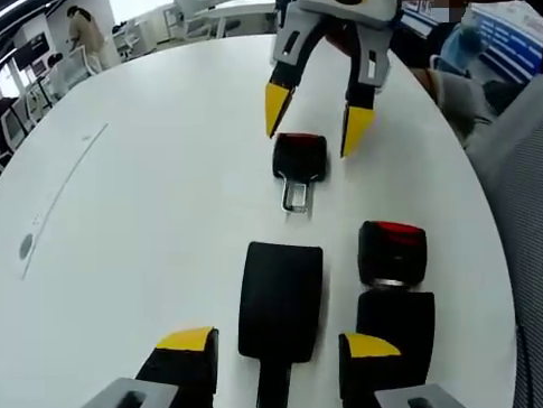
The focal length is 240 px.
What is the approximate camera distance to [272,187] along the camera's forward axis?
219mm

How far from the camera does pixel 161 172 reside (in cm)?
24.5

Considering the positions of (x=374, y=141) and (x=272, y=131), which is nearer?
(x=272, y=131)

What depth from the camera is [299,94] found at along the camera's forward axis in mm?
313

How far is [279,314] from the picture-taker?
5.10 inches

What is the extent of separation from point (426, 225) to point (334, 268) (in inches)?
3.95

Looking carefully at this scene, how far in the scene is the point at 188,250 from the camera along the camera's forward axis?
0.619 feet

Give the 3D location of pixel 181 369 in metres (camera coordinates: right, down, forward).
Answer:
(-0.033, 0.060, 0.067)

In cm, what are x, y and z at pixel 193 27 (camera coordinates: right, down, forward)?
(-74.2, -167.8, 169.2)

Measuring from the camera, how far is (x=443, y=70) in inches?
36.07

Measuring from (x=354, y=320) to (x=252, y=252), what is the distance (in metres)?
0.088

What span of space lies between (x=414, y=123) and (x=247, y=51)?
0.381 m

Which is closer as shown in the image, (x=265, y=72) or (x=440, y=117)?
(x=440, y=117)

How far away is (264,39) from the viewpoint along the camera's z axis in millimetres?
494

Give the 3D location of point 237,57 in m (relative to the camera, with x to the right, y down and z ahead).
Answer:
(-0.071, -0.307, 0.425)

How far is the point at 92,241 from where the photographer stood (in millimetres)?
201

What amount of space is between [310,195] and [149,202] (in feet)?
0.532

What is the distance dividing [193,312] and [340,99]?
0.314 meters

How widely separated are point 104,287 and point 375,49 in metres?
0.326

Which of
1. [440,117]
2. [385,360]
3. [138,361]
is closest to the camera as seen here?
[385,360]

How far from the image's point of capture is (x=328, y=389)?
121 mm

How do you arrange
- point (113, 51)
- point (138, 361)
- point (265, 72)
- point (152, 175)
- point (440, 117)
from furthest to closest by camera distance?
point (113, 51)
point (265, 72)
point (440, 117)
point (152, 175)
point (138, 361)
